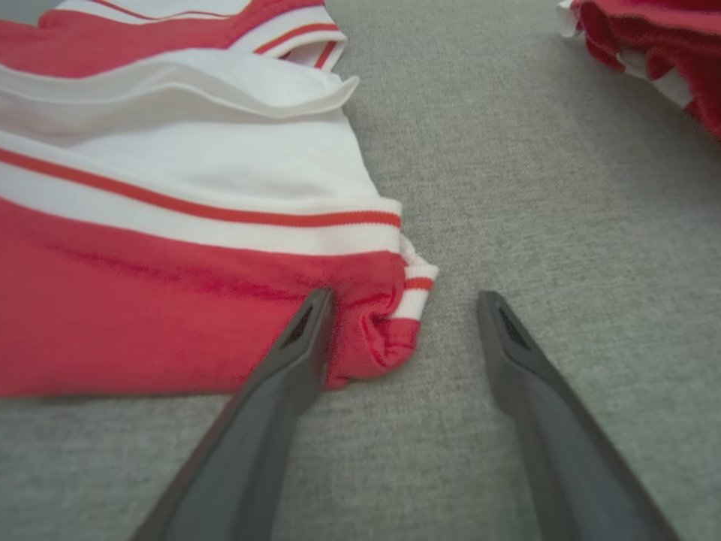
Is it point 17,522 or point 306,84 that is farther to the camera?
point 306,84

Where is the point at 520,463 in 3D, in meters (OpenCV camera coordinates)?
(0.035, 0.042, 0.077)

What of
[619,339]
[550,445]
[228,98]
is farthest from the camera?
[228,98]

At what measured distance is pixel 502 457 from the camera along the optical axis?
78mm

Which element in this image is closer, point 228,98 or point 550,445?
point 550,445

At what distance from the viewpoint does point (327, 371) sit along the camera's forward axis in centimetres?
9.0

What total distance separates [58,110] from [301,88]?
76 mm

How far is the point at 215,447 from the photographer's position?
6.4cm

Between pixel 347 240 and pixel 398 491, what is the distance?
6.0cm

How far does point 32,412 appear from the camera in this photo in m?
0.095

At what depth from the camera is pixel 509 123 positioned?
0.137 meters

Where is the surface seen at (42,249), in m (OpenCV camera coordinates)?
(-0.088, -0.006, 0.106)

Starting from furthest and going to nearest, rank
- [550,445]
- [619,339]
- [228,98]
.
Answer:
[228,98] > [619,339] > [550,445]

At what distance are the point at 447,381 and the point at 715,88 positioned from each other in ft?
0.427

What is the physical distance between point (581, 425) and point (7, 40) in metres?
0.275

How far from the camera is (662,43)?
121 millimetres

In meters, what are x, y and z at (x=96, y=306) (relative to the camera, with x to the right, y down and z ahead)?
(-0.067, 0.009, 0.099)

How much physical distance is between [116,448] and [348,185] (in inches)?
3.44

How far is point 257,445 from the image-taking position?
6.6 centimetres

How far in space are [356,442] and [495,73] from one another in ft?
0.525

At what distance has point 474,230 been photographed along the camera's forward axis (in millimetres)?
111

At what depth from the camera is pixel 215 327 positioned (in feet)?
0.316
